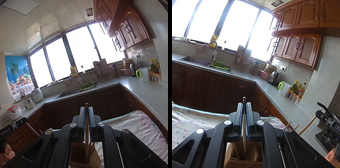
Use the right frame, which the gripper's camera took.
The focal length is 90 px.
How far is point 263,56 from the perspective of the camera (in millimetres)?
1964

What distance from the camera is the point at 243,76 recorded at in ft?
4.120

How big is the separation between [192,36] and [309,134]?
223.3 centimetres

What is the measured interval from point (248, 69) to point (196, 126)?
1.375m

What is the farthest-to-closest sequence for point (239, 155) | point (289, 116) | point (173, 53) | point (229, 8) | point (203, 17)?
1. point (229, 8)
2. point (203, 17)
3. point (173, 53)
4. point (289, 116)
5. point (239, 155)

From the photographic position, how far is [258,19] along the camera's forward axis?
5.347 ft

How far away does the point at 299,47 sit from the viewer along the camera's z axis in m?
1.002

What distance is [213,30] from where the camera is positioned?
141.0cm

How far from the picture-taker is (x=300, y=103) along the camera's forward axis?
3.008 ft

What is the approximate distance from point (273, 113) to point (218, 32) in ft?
5.484

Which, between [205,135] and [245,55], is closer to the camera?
[205,135]

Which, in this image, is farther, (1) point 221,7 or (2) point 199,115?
(1) point 221,7

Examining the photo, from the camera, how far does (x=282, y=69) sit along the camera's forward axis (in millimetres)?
1675

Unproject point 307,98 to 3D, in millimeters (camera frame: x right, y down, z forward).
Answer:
(559, 149, 850)

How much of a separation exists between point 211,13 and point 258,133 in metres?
2.062

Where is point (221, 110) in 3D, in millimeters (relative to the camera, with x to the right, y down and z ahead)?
(-523, 420, 1290)

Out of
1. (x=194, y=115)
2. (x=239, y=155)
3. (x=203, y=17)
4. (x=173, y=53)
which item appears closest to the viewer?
(x=239, y=155)

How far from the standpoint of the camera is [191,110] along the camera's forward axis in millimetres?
368

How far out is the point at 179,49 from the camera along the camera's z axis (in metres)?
1.126

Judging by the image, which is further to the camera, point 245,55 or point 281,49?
point 245,55

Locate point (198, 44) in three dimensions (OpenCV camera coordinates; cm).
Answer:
(-98.4, -71.0, 124.0)

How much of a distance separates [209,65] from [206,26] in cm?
94.5

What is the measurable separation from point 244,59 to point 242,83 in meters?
0.469
